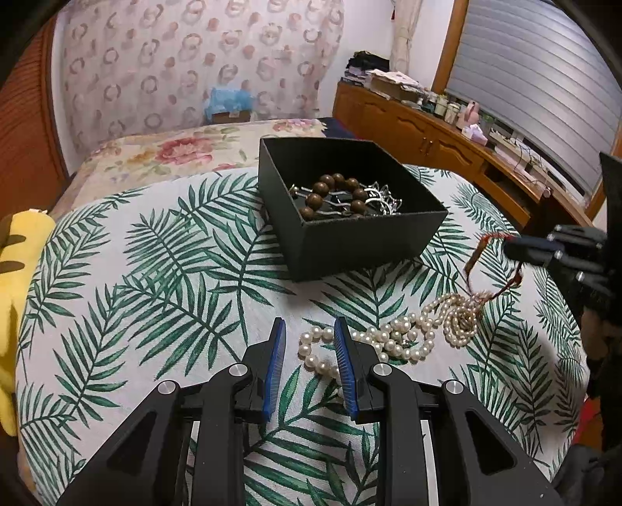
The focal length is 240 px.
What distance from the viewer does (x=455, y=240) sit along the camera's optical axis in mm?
241

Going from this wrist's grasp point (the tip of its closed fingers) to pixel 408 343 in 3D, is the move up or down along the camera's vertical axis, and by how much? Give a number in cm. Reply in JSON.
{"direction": "down", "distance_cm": 1.9}

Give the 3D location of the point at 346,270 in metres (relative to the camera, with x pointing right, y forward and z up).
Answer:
(0.027, 0.181, -0.004)

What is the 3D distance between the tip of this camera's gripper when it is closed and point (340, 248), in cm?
5.5

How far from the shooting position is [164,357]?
0.118m

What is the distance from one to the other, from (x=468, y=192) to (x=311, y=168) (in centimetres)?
30.6

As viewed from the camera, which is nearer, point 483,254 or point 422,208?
point 422,208

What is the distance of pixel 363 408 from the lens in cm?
6.2

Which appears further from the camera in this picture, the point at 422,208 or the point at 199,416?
the point at 422,208

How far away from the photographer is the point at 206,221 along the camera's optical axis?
0.643 ft

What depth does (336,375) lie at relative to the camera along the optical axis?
5.14 inches

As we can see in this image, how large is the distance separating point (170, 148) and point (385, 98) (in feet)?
4.779

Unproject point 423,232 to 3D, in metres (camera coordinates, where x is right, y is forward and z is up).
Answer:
(0.090, 0.175, 0.026)

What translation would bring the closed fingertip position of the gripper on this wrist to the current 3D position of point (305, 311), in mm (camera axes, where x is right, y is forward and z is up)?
(-3, 27, 4)

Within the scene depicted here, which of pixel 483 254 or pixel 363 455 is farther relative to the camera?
pixel 483 254

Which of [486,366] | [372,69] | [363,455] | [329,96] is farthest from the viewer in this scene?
[329,96]

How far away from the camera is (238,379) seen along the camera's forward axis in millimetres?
71

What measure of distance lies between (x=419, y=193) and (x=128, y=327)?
255 millimetres

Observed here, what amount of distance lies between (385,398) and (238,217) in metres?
0.186

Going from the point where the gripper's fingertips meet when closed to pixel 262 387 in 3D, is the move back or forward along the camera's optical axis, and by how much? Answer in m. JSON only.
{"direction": "back", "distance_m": 0.059}

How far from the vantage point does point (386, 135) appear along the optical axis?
149.5 cm

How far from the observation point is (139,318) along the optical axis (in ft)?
0.424

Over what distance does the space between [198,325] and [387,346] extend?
12.2 cm

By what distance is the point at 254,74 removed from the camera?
1421 mm

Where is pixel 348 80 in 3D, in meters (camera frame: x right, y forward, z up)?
(0.340, 1.667, 1.657)

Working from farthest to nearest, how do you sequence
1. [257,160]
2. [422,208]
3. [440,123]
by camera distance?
1. [440,123]
2. [257,160]
3. [422,208]

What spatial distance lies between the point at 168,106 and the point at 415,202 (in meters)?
1.985
